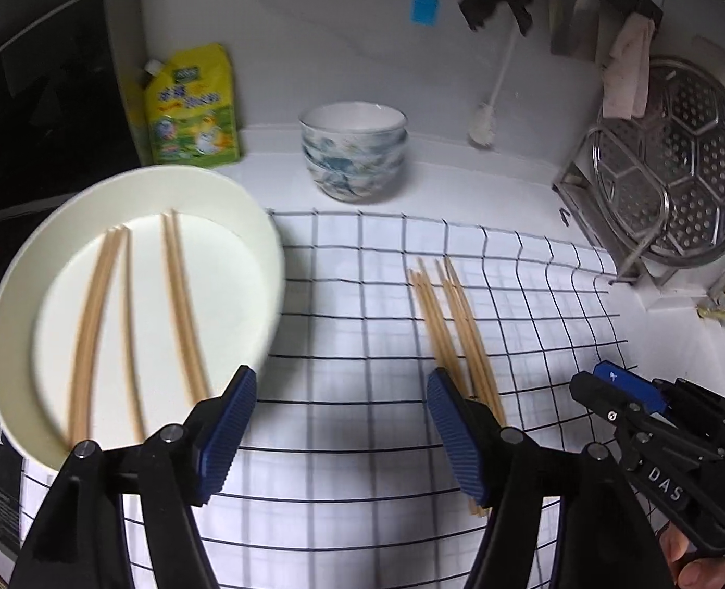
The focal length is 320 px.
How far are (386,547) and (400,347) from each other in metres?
0.17

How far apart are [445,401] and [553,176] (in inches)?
21.81

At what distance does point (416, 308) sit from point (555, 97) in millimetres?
408

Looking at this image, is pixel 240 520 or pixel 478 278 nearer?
pixel 240 520

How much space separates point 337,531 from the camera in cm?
18.2

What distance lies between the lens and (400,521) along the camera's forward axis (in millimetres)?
193

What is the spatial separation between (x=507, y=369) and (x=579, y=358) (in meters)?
0.11

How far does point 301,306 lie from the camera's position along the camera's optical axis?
0.28 meters

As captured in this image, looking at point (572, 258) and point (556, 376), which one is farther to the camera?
point (572, 258)

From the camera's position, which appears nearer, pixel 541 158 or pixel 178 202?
pixel 178 202

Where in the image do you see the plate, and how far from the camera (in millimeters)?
(260, 233), 244 millimeters

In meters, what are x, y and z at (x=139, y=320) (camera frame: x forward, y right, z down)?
(0.222, -0.188, 0.023)

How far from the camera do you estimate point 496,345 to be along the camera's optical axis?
291 millimetres

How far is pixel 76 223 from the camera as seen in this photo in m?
0.23

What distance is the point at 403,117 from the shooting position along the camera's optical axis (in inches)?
12.24

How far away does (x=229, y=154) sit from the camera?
38.2 centimetres

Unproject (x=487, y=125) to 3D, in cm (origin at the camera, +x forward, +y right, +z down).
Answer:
(39.2, 18.6, -24.3)

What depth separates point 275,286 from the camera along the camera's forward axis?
202 mm
